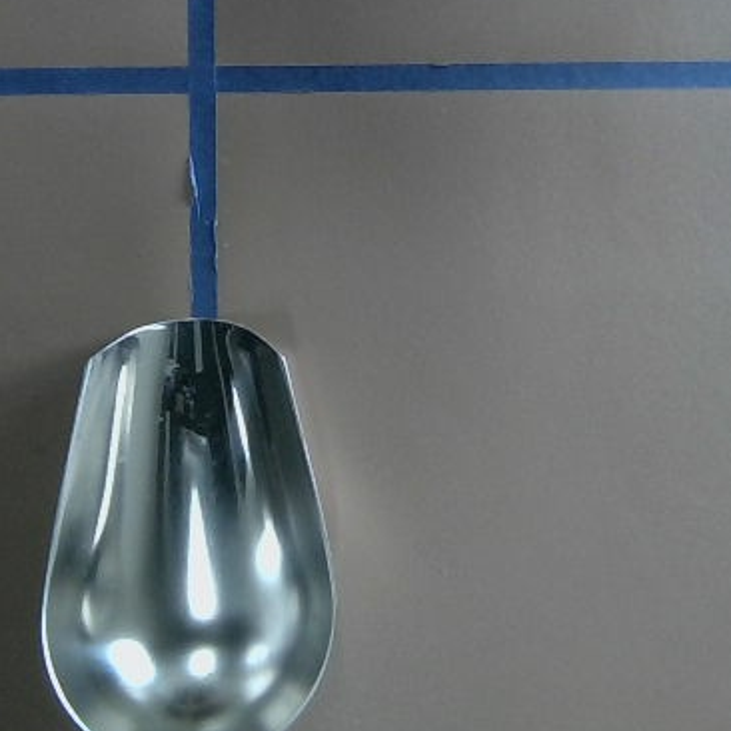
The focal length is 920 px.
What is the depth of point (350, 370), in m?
0.348
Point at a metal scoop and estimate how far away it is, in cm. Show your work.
Location: (188, 588)
Endpoints: (52, 544), (326, 544)
Size in pixels = 326 − 52 = 274 px
True size ≈ 9.4 cm
Depth = focal length × true size ÷ size in pixels = 920 × 9.4 ÷ 274 = 31.6 cm
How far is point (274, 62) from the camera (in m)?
0.345
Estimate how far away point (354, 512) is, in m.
0.350
